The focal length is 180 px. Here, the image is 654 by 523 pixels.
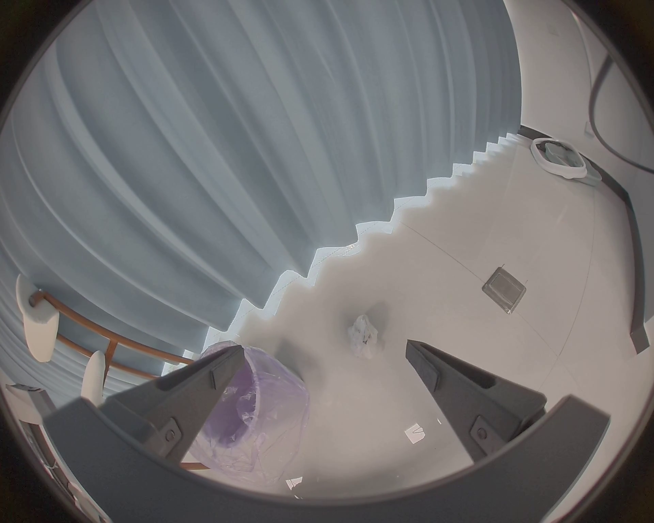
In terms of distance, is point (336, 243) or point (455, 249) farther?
point (336, 243)

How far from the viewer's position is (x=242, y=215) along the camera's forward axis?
1.550 ft

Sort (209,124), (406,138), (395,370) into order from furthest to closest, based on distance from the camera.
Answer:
(406,138)
(395,370)
(209,124)

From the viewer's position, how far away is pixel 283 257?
61.1 centimetres

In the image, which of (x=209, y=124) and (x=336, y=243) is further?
(x=336, y=243)

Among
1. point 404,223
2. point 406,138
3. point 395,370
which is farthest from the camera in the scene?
point 404,223

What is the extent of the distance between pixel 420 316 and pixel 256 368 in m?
0.433

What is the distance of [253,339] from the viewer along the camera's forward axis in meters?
0.614

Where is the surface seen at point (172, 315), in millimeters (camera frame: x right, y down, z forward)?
(-587, 204, 523)

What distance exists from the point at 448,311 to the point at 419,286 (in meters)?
0.114

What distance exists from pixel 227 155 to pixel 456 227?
2.471 ft

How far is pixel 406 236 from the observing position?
24.84 inches

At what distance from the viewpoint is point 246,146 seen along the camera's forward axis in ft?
1.190

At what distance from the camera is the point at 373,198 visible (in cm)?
61.9

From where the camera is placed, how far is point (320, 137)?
383 mm

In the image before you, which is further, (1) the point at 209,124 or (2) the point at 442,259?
(2) the point at 442,259

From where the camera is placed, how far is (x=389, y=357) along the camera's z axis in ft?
1.379

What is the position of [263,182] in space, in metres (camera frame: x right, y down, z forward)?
(-0.168, -0.212, 0.434)

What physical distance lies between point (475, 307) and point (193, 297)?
87.7cm

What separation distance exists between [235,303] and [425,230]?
805 millimetres

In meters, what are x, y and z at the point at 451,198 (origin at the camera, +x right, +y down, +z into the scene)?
(0.551, -0.280, 0.651)

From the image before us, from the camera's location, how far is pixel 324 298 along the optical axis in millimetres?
611
